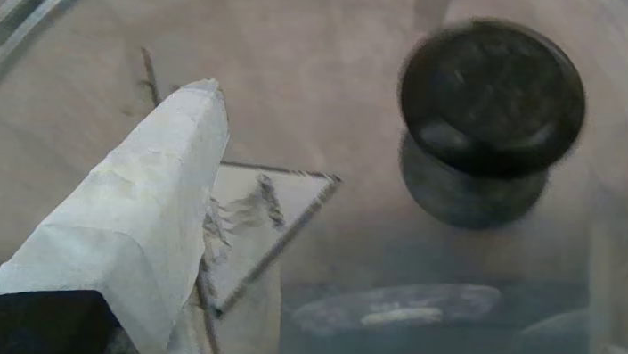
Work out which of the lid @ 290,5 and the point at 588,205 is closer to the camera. The point at 588,205 sits closer.
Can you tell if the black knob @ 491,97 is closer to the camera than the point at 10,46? Yes.
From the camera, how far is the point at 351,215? Roughly 14.9 centimetres.
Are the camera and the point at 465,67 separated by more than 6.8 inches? No.
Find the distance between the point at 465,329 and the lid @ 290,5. That's roughly 10.7 centimetres.
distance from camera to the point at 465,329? 13.5 centimetres from the camera.
